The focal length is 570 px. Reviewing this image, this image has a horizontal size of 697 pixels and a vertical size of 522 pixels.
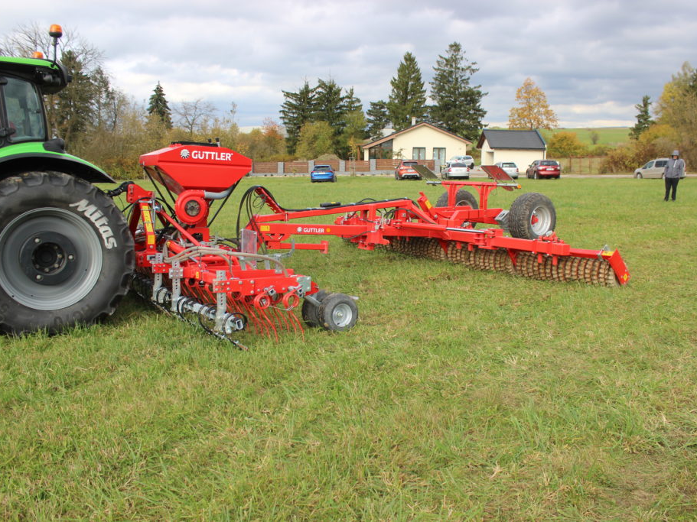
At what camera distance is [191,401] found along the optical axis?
3049 millimetres

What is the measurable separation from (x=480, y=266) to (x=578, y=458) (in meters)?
4.24

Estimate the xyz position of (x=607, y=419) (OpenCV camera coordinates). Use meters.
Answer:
(1.34, 0.82, 2.94)

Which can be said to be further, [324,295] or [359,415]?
[324,295]

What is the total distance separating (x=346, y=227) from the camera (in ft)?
20.5

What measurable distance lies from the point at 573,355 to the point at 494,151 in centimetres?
5127

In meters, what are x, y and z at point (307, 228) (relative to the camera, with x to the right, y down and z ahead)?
(-0.43, -0.35, 5.95)

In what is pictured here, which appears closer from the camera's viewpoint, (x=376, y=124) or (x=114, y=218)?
(x=114, y=218)

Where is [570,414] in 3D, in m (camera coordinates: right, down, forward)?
(1.16, 0.81, 2.98)

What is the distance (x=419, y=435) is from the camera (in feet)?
9.03

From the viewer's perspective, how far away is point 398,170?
119 feet

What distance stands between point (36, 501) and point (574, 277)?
5.13 m

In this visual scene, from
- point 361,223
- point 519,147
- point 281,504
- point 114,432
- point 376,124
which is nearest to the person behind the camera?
point 281,504

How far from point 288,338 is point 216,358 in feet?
2.10

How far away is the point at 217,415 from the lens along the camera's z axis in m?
2.93

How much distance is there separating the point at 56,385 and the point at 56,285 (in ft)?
3.67

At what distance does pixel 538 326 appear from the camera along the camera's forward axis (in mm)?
4474

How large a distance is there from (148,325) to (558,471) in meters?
3.13

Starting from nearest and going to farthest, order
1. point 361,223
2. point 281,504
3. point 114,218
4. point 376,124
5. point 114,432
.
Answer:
point 281,504 < point 114,432 < point 114,218 < point 361,223 < point 376,124

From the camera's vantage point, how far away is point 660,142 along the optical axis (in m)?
42.5

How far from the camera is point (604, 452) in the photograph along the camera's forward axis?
264cm

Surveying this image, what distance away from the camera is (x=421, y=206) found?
756cm

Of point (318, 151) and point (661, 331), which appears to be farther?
point (318, 151)
